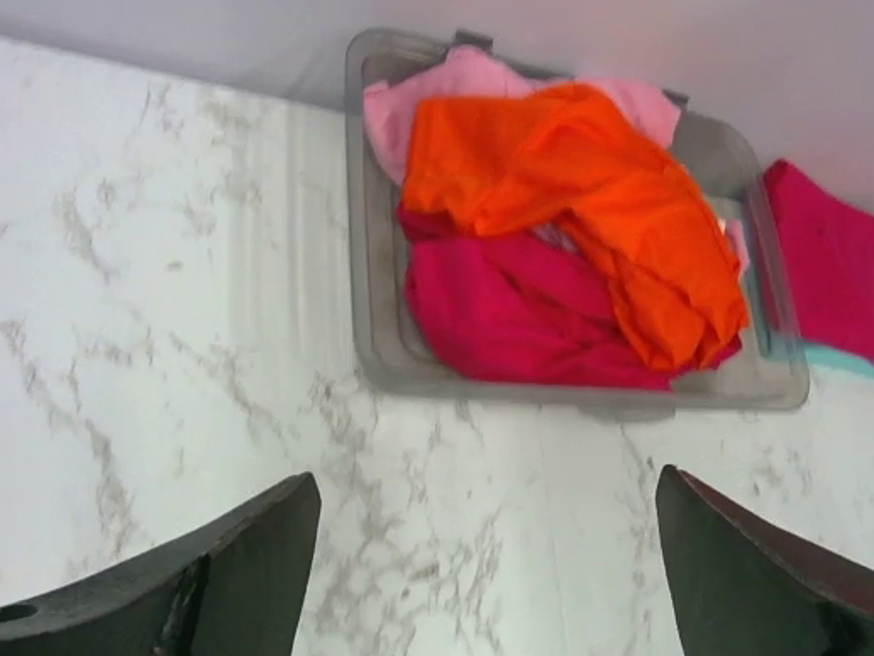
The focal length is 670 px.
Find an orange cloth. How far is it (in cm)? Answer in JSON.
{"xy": [507, 165], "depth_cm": 52.3}
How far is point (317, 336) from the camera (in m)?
0.516
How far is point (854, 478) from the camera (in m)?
0.722
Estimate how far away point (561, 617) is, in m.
0.532
